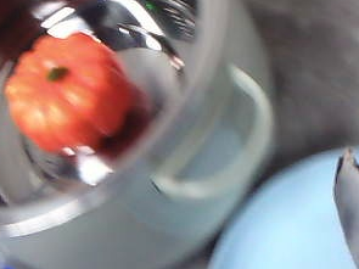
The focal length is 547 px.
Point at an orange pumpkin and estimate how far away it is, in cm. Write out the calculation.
Location: (65, 94)
Edge pixels: (21, 132), (112, 57)
Span in the image = sqrt((112 - 21)**2 + (132 - 57)**2) = 118 px
Real span ~ 7.5 cm
Distance from the camera = focal length * real span / span in the image = 547 * 7.5 / 118 = 34.8 cm
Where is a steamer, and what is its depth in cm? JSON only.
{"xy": [229, 128], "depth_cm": 28.5}
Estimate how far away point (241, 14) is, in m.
0.311
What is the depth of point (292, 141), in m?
0.375
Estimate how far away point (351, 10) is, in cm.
41.1
